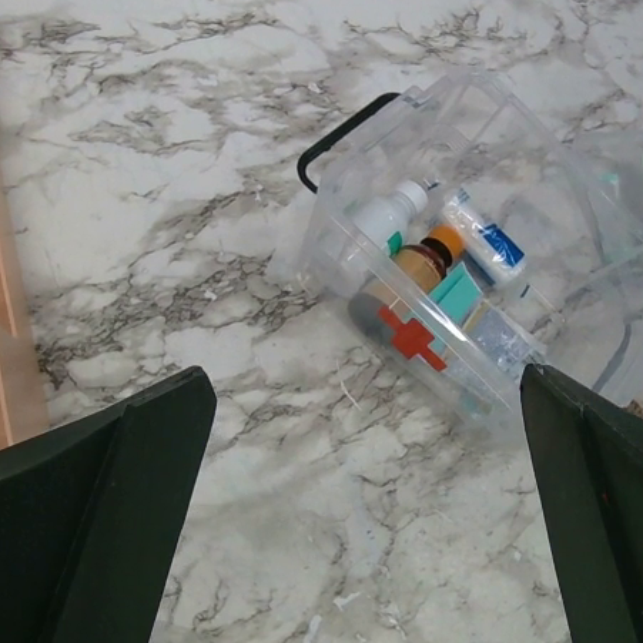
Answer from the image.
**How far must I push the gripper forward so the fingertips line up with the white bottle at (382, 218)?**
0.225 metres

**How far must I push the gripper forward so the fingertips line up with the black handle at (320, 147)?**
0.231 metres

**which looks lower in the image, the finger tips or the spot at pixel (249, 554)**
the spot at pixel (249, 554)

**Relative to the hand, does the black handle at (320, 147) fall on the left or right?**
left

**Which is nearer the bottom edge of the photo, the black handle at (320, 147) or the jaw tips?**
the jaw tips

